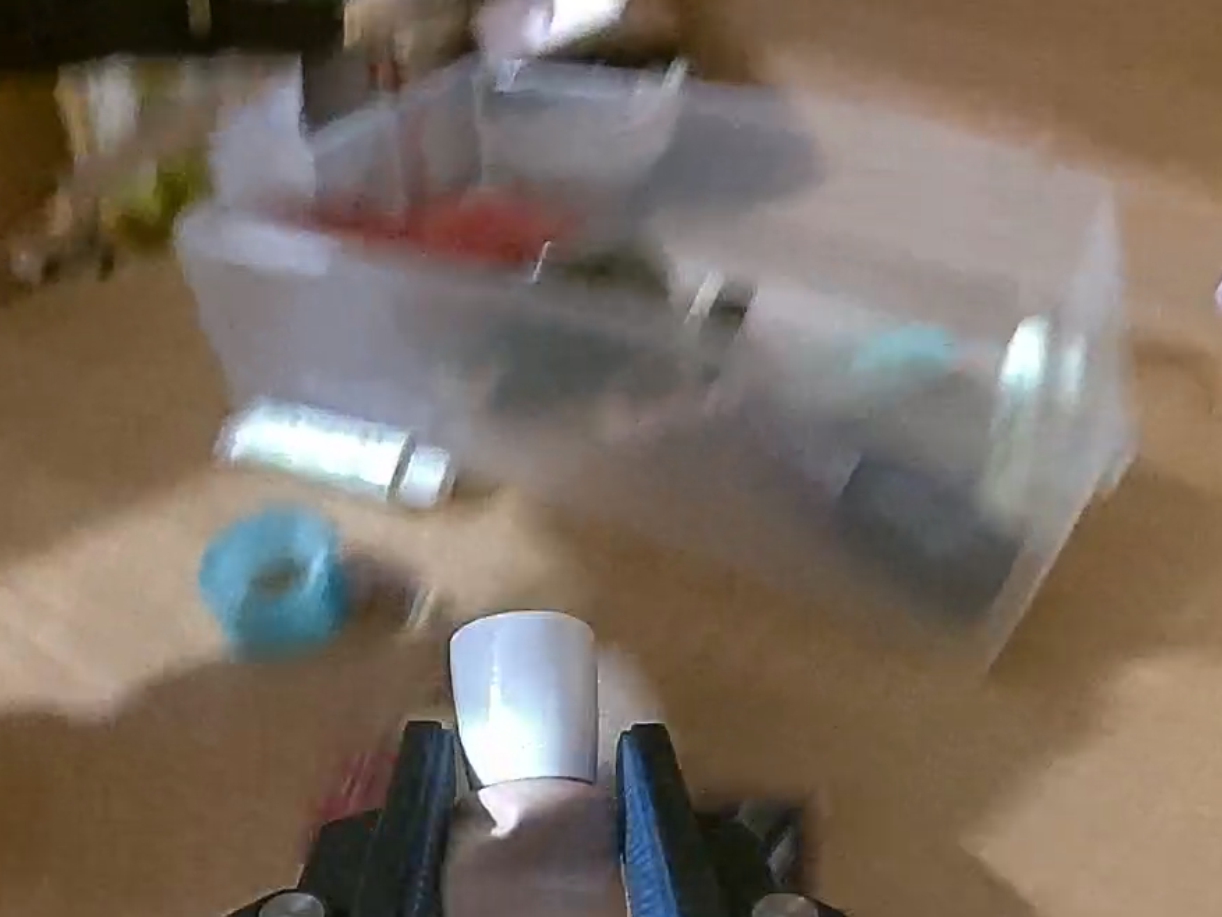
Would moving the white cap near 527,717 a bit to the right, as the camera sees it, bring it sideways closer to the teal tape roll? no
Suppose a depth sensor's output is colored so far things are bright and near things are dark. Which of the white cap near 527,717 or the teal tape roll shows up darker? the white cap
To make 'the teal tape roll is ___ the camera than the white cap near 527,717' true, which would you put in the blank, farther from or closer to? farther from
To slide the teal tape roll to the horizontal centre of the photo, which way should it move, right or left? right
